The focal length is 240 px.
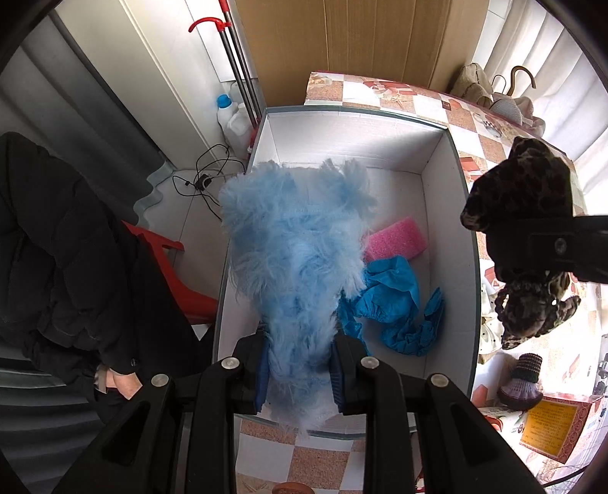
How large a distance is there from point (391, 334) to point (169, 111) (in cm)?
92.3

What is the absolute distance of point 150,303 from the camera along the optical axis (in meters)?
0.381

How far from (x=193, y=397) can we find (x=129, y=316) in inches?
15.06

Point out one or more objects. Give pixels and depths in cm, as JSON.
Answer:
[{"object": "pink sponge", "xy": [394, 243], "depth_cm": 24.0}, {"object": "white box", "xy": [446, 236], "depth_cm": 21.0}, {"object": "red plastic seat", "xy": [178, 282], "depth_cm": 60.9}, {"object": "crumpled blue glove", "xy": [396, 305], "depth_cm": 20.0}]

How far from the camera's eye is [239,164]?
971mm

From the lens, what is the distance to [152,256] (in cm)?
51.1

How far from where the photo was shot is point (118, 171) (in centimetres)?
69.4

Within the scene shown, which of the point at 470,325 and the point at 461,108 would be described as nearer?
the point at 470,325

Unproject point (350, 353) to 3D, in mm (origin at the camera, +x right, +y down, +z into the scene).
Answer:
(18, 41, 83)

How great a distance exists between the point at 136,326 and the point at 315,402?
0.390 m

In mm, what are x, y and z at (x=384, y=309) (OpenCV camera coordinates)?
(74, 57, 203)

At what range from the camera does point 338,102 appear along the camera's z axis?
342 mm

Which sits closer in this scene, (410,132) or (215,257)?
(410,132)

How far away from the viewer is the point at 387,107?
334 millimetres

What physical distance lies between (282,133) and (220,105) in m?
0.826

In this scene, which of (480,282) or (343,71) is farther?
(343,71)

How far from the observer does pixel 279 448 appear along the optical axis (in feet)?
0.638

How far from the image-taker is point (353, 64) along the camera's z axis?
507mm
